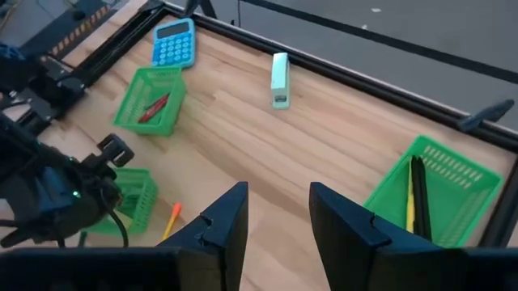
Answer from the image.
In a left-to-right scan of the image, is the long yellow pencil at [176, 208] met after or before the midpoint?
Before
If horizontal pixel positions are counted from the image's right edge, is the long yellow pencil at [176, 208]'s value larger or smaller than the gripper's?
Larger
